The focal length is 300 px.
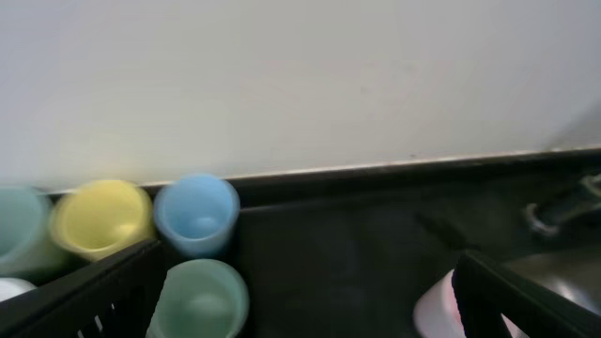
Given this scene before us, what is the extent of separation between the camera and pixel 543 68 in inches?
14.13

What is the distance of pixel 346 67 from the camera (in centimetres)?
28.9

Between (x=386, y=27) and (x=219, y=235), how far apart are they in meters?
0.245

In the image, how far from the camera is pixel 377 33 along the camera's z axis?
26.8cm

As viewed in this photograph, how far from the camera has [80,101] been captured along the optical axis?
24.4 cm

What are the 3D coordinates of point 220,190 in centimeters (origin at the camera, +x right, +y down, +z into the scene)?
(-8.1, 2.2, 33.0)

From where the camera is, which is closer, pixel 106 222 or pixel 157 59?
pixel 157 59

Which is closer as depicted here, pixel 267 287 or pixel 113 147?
pixel 113 147

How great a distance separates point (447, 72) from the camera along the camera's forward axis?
328 millimetres

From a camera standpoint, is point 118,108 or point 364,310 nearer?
point 118,108

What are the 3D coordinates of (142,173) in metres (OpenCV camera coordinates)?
(-0.161, 0.004, 0.319)

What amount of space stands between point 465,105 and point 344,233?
22.8 cm

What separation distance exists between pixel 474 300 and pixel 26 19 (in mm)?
287

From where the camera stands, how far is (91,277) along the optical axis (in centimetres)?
7.0

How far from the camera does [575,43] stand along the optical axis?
13.31 inches

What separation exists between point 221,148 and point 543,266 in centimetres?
52.2

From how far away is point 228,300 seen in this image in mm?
288

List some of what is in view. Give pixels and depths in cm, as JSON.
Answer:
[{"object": "blue cup", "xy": [195, 215], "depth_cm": 33.4}]
